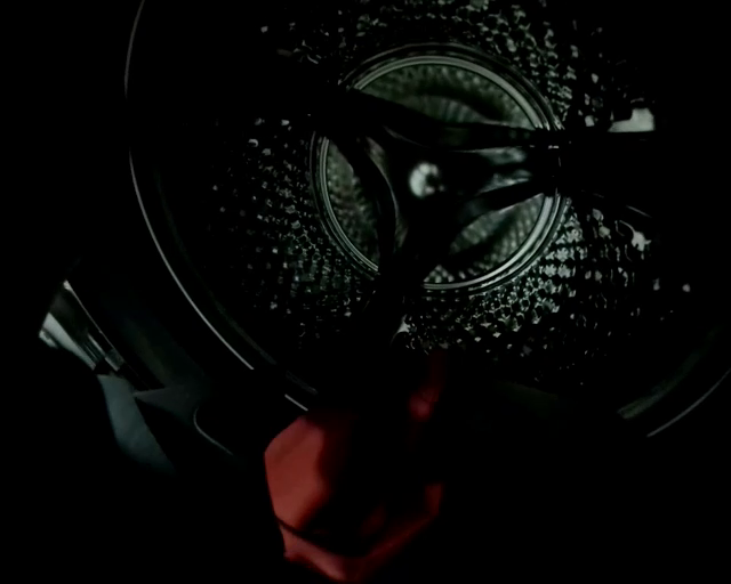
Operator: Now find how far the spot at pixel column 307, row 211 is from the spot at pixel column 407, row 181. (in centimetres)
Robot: 23.1
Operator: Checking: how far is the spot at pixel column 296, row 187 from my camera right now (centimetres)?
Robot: 32.6
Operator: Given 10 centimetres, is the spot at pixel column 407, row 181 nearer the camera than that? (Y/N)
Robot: N.
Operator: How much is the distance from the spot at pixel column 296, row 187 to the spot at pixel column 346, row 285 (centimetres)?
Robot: 25.2
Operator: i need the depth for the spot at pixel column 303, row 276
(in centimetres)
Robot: 34.4
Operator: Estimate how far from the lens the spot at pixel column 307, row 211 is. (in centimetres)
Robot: 37.1
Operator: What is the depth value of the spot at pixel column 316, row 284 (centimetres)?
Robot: 36.3
